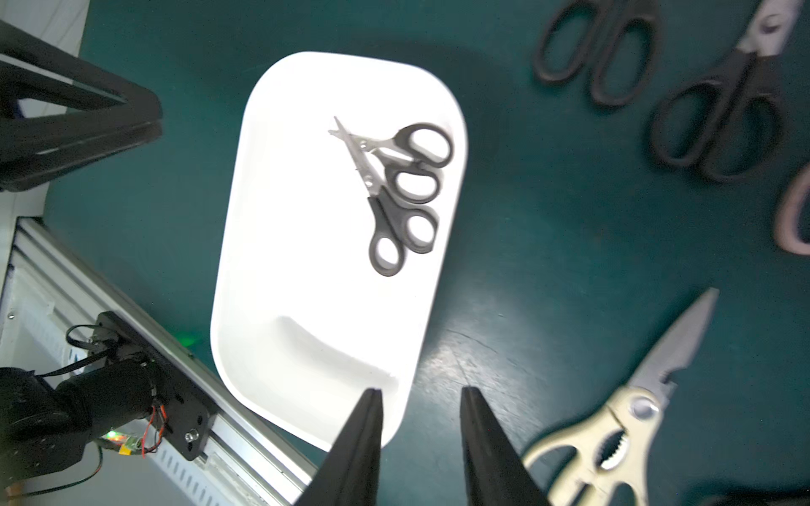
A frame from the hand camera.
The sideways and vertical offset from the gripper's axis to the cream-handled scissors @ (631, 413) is 15cm right and 10cm down.
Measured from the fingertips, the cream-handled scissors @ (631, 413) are 19cm away.
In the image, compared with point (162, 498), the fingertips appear higher.
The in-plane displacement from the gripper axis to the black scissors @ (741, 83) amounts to 20cm right and 10cm up.
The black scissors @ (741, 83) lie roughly 26cm from the fingertips.
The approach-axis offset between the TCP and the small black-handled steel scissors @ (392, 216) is 16cm.
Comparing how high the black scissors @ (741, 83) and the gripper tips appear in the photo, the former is higher.
